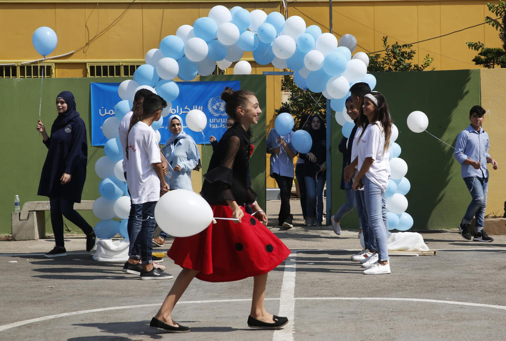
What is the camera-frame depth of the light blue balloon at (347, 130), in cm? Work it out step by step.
Edge pixels: (352, 122), (345, 137)
Real size across the line of sight ~ 24.9 cm
Size in pixels = sqrt((352 - 345)**2 + (137 - 122)**2) = 17 px
Focal length ~ 650 px
Distance from the camera = focal length * real size / size in pixels = 650 * 24.9 / 17 = 952.1 cm
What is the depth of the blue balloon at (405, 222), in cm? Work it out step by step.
Edge pixels: (404, 212), (404, 231)
Real size across the line of sight ~ 25.9 cm
Size in pixels = 231 - 212 = 19 px
Distance from the camera = focal length * real size / size in pixels = 650 * 25.9 / 19 = 886.1 cm
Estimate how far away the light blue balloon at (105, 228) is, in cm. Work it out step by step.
Edge pixels: (94, 229), (119, 229)
Real size across the line of sight ~ 32.5 cm
Size in pixels = 119 - 94 = 25 px
Distance from the camera = focal length * real size / size in pixels = 650 * 32.5 / 25 = 845.0 cm
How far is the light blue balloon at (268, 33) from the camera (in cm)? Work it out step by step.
Edge pixels: (267, 22), (267, 43)
Real size across the line of sight ~ 29.1 cm
Size in pixels = 43 - 22 = 21 px
Distance from the camera = focal length * real size / size in pixels = 650 * 29.1 / 21 = 900.7 cm
